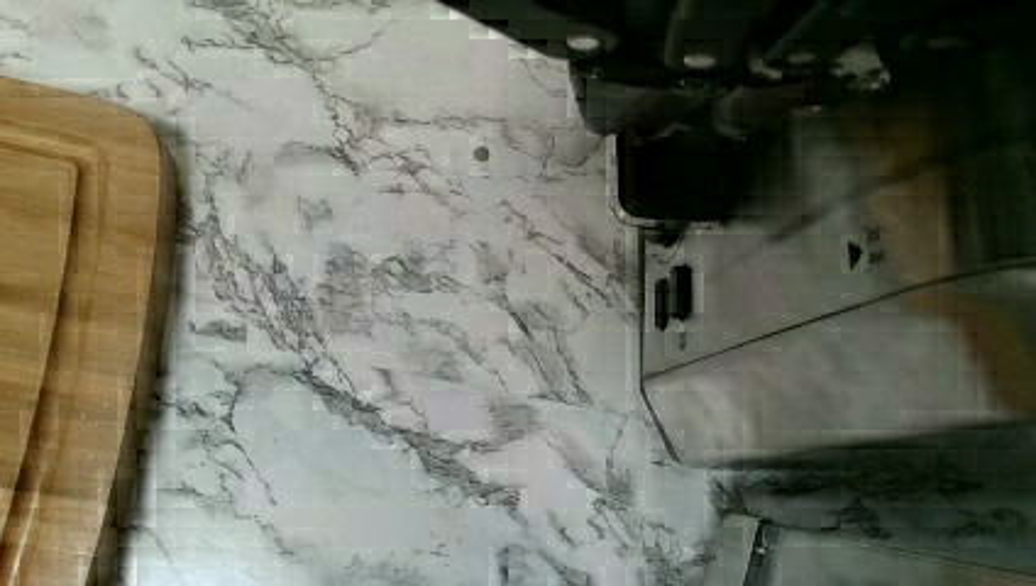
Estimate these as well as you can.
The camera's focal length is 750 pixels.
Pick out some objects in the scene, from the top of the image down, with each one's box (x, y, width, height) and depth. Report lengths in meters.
- silver metal appliance: [643, 54, 393, 410]; 0.134 m
- wooden cutting board: [0, 78, 176, 506]; 0.240 m

